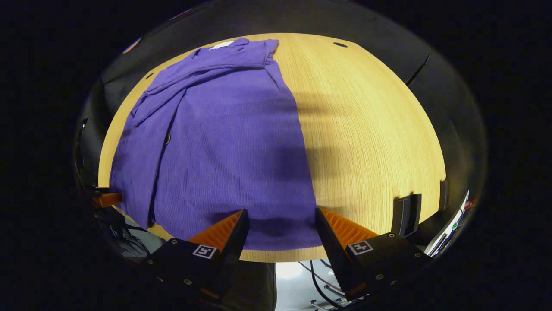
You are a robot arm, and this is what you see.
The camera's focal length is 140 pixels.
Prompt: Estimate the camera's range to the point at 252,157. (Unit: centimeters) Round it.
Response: About 15 centimetres.

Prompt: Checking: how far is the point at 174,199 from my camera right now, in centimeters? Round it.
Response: About 13 centimetres.

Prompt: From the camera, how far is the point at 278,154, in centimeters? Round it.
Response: About 15 centimetres.

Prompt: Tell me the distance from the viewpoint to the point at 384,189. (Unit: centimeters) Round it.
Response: About 14 centimetres.

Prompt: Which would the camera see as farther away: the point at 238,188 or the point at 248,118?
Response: The point at 248,118.

